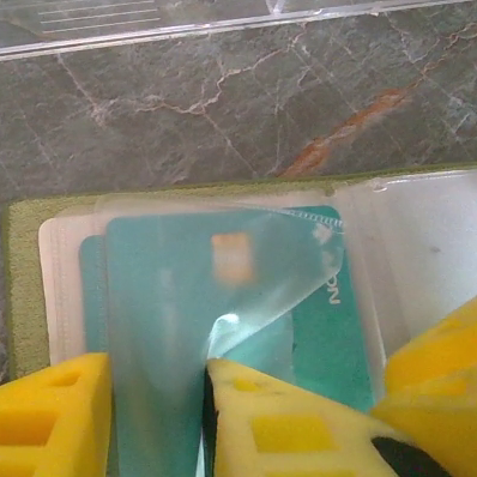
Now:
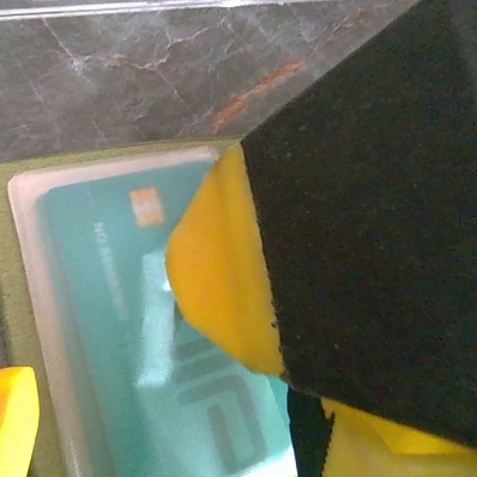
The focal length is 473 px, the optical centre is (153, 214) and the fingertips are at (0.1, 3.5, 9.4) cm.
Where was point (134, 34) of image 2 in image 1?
[176, 67]
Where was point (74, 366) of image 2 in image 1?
out of view
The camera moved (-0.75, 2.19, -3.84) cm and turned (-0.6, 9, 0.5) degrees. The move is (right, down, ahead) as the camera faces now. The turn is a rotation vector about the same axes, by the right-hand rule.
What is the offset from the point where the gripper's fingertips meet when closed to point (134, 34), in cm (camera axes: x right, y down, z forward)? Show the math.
Same point in image 1: (176, 67)
Lens distortion: small
Without the rotation = (176, 67) rotated by (0.6, -9, -0.5) degrees = (100, 61)
Shift in x = 100 − 134 = -34 px
Pixels from centre = 100 − 153 = -53 px
Depth = (focal length × move right − pixels from centre × move ahead) / shift = (473 × (-0.75) − (-53) × (-3.84)) / (-34) = (-354.75 − 203.52) / (-34) = -558.27 / (-34) = 16.4 cm
Right of the camera = (x − centre x) × depth / focal length = (134 − 153) × 16.4 / 473 = -0.7 cm
Down from the camera = (y − centre y) × depth / focal length = (34 − 214) × 16.4 / 473 = -6.2 cm
Offset = (right, down, depth) − fingertips = (-0.7, -6.2, 16.4) − (0.1, 3.5, 9.4) = (-0.8, -9.7, 7.0) cm
Would the fingertips close on that exact spot? no
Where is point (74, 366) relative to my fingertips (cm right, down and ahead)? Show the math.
Same point in image 1: out of view, so can't triangulate
Estimated depth ≈ 12.1 cm
Right of the camera = (x − centre x) × depth / focal length = (74 − 153) × 12.1 / 473 = -2.0 cm
Down from the camera = (y − centre y) × depth / focal length = (366 − 214) × 12.1 / 473 = 3.9 cm
Offset = (right, down, depth) − fingertips = (-2.0, 3.9, 12.1) − (0.1, 3.5, 9.4) = (-2.1, 0.4, 2.7) cm
Would the fingertips close on that exact spot? no
